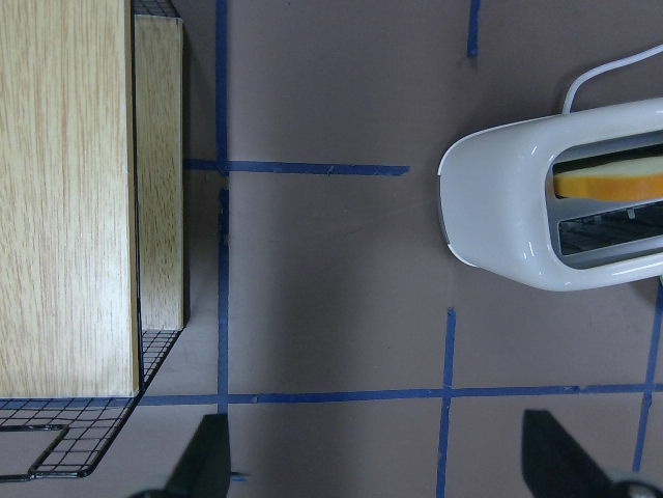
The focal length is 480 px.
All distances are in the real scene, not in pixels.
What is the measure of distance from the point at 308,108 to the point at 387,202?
12.2 centimetres

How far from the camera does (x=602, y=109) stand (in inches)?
13.74

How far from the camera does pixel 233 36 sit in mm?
448

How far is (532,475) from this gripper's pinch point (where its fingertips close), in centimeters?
5.1

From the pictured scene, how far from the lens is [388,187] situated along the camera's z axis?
0.487 m

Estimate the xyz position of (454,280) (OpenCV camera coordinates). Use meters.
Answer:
(0.126, 0.035, 0.510)

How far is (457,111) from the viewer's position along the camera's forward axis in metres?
0.484

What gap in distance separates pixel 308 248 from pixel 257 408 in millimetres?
177

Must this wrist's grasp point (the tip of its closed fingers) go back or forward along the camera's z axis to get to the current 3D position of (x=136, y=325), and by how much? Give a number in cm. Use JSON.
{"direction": "forward", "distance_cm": 14.1}

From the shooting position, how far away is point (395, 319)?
50.8cm

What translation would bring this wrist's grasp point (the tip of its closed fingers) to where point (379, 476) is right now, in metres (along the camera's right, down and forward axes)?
(0.037, 0.195, 0.372)

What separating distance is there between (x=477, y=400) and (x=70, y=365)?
410 mm

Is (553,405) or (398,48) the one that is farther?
(553,405)

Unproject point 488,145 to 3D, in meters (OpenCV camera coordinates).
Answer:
(0.123, -0.083, 0.388)

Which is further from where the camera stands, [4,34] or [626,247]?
[626,247]

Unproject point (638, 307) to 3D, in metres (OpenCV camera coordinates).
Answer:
(0.343, 0.067, 0.542)

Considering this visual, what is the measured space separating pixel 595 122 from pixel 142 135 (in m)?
0.374

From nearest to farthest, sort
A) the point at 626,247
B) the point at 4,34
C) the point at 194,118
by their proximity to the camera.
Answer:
the point at 4,34, the point at 626,247, the point at 194,118

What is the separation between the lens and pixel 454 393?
20.82 inches

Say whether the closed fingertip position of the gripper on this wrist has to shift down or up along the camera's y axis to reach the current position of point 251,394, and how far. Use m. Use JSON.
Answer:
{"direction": "down", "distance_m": 0.095}

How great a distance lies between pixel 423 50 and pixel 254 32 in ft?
0.539

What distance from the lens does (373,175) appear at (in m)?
0.483

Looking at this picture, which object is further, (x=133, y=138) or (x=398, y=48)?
(x=398, y=48)

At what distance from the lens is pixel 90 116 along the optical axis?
280 mm

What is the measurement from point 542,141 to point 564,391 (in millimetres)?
339

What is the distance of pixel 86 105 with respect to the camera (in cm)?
27.9

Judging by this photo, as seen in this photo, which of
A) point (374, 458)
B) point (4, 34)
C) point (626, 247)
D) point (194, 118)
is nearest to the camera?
point (4, 34)
